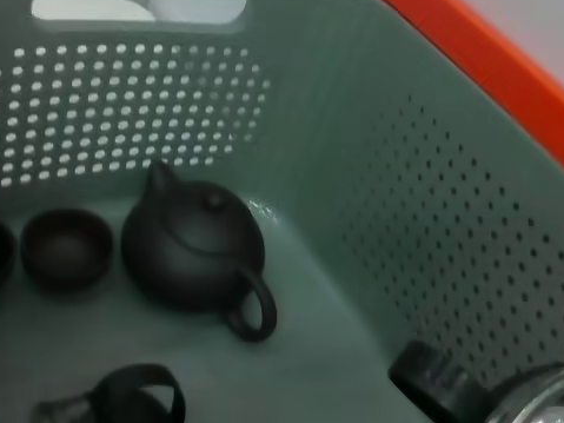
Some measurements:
- If the photo is cropped starting at the upper edge, would the black handle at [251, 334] be removed before the dark teapot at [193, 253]?
- No
- If you crop this photo from the bottom edge upward, is the black handle the last of the two to be cut away, compared with the dark teapot?
- No
- Mirror this picture across its vertical midline: is the dark teapot now right or left of centre?
- Right
